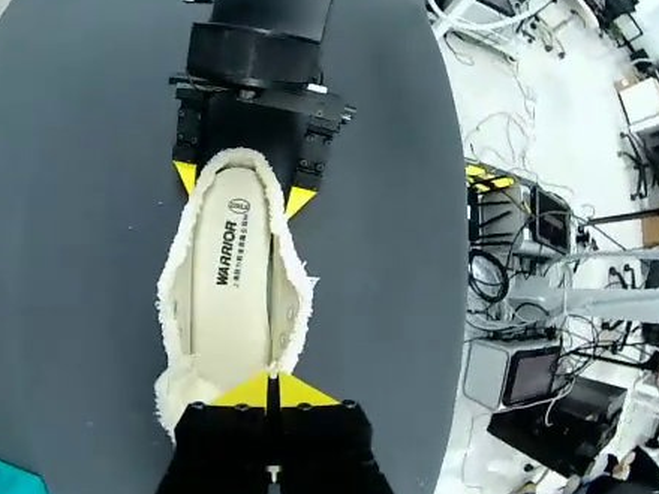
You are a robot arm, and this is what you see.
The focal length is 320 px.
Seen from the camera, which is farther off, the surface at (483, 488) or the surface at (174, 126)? It's the surface at (483, 488).
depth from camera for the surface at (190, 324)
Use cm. Close to 22.5 centimetres.
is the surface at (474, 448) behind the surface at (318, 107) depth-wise Yes.
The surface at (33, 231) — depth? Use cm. The surface at (33, 231) sits about 20.8 centimetres away.
